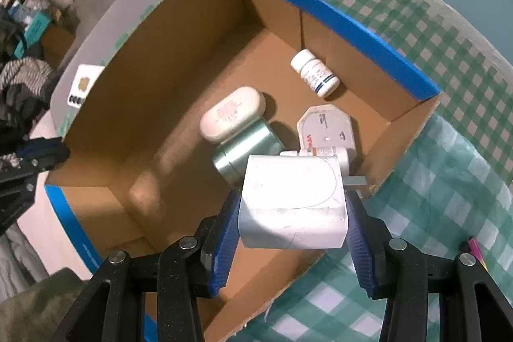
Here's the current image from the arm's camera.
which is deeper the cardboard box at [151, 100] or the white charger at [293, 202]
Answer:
cardboard box
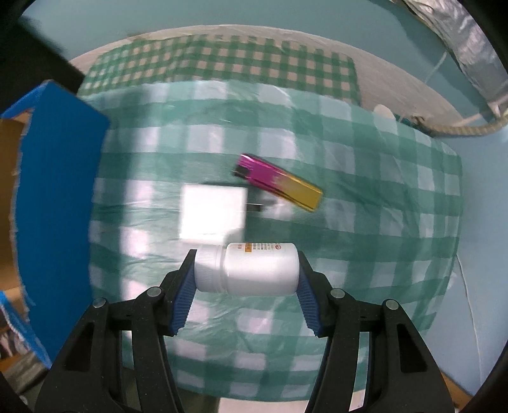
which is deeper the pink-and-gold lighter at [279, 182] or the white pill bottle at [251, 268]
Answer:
pink-and-gold lighter
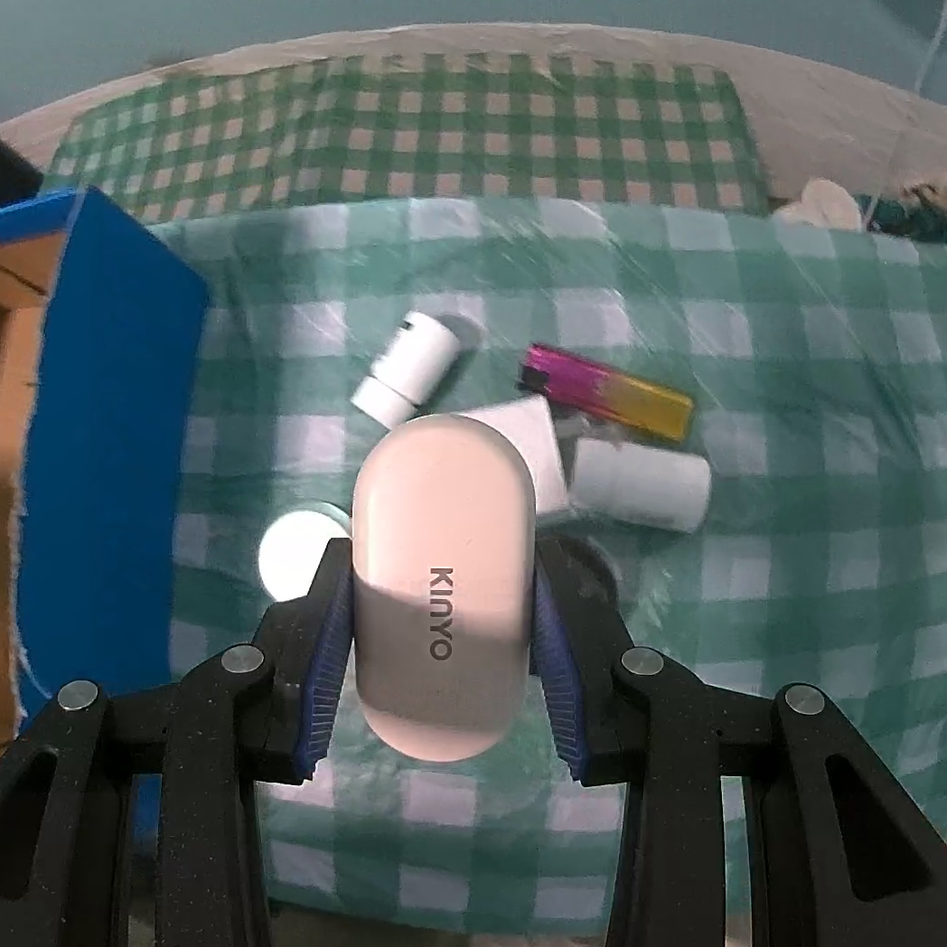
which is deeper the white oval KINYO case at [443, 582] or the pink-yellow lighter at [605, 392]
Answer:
pink-yellow lighter
